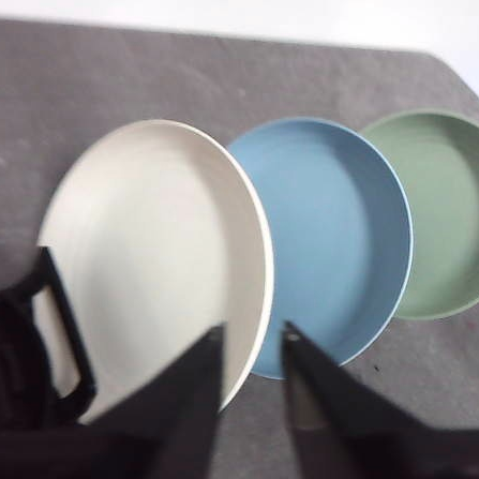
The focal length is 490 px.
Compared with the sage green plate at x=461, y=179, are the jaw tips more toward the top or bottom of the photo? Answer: bottom
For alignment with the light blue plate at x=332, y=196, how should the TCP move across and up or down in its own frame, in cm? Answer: 6.2 cm to the right; 3.3 cm down
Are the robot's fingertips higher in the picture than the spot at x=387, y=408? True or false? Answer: true
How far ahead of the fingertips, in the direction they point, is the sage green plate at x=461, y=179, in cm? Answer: 35.7 cm
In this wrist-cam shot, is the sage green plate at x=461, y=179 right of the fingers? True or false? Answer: true
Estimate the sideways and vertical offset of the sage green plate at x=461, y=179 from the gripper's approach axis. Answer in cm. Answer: 19.9 cm to the right; 3.9 cm down
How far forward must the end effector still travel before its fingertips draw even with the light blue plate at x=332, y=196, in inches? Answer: 10.7 in
